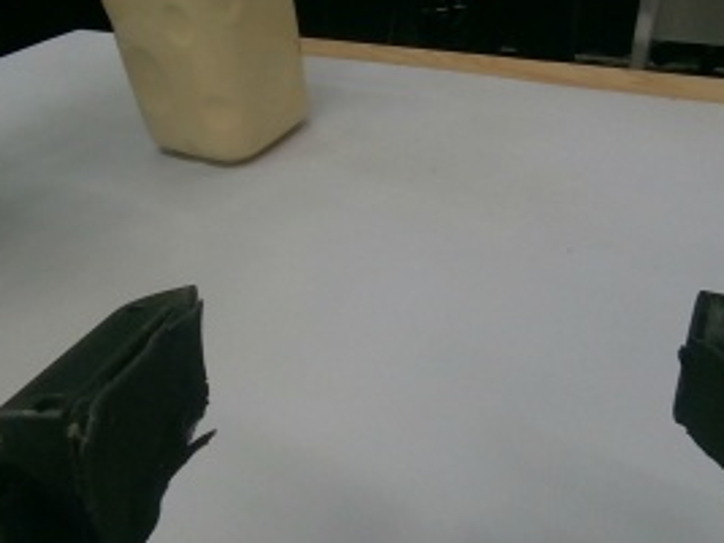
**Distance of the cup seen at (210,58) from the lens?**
Maybe 12.2 in.

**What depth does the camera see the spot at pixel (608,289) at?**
The depth is 9.2 in.

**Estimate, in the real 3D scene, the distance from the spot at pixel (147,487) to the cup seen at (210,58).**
It comes to 10.9 in.

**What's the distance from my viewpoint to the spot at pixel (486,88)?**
16.2 in, roughly.

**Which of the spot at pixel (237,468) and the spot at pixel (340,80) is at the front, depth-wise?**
The closer one is the spot at pixel (237,468).

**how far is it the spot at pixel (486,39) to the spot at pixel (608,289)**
That's roughly 74.9 in.

